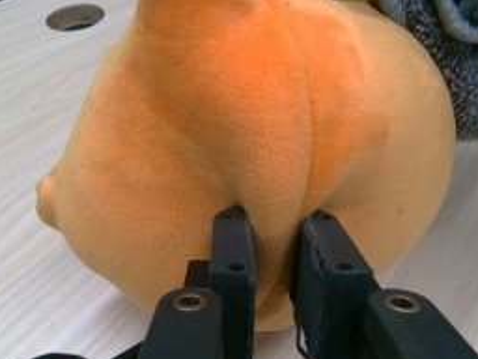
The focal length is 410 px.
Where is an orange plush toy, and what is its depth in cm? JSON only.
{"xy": [251, 135], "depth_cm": 10.6}
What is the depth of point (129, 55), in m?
0.113
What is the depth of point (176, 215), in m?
0.104
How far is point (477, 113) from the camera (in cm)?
14.6
